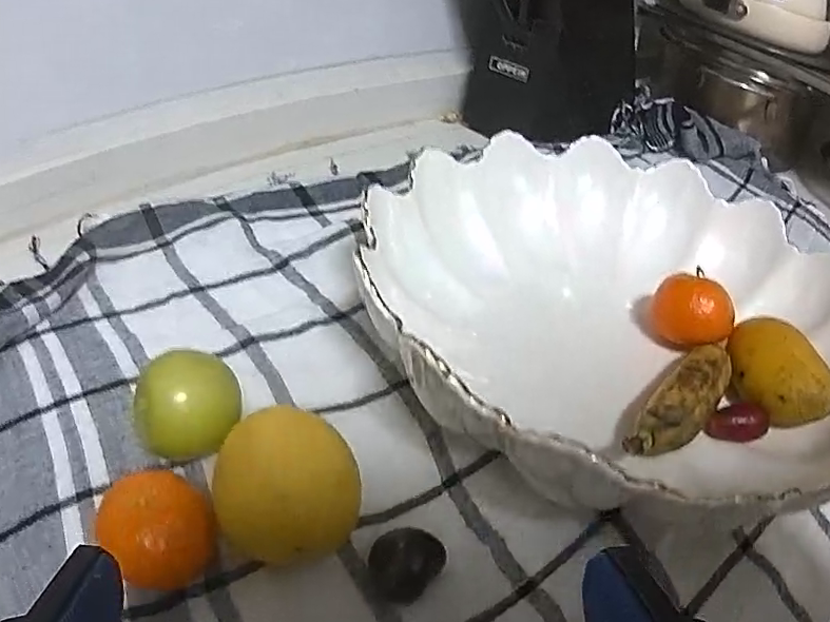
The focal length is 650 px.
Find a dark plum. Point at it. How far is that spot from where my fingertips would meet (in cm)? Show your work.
Where the fingertips would meet: at (350, 546), depth ≈ 13.1 cm
Dark plum: at (405, 565), depth ≈ 22.6 cm
Ahead = object depth - fingertip depth = 22.6 - 13.1 = 9.5 cm
Right of the fingertips ≈ 1.9 cm
Down from the fingertips ≈ 3.3 cm
Distance = sqrt(ahead^2 + right^2 + down^2) = sqrt(9.5^2 + 1.9^2 + 3.3^2) = 10.2 cm
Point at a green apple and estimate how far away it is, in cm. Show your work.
Position in the image: (187, 402)
Edge pixels: (187, 349), (187, 462)
Apparent size = 462 - 349 = 113 px
Real size ≈ 4.7 cm
Depth = focal length * real size / apparent size = 650 * 4.7 / 113 = 27.0 cm
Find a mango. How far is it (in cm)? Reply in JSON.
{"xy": [782, 370], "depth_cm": 26.8}
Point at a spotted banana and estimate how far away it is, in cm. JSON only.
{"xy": [682, 400], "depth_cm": 26.5}
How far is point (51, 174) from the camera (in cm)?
41.2
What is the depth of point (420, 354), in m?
0.226
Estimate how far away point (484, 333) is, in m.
0.338
